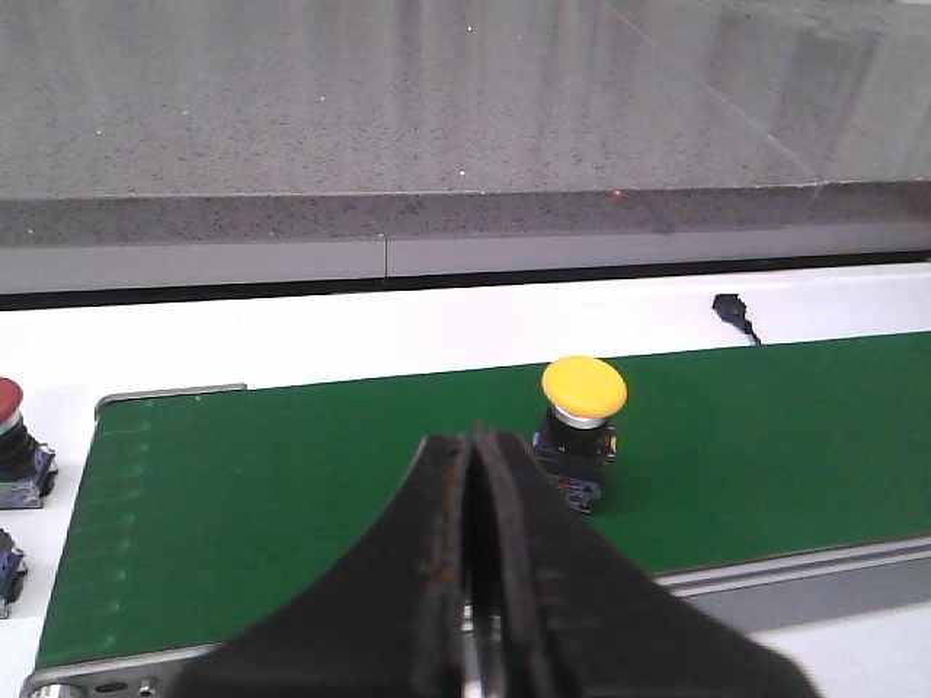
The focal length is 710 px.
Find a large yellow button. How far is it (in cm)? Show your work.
Position in the image: (584, 386)
Edges: (542, 376), (626, 397)
Size in the image = √((626 - 542)² + (397 - 376)²) = 87 px
Real size ≈ 3.8 cm
Depth = focal length × real size / size in the image = 710 × 3.8 / 87 = 31.0 cm
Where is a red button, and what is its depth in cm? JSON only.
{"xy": [10, 393], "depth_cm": 38.3}
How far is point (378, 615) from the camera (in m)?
0.065
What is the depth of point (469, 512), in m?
0.114
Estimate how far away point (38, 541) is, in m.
0.397
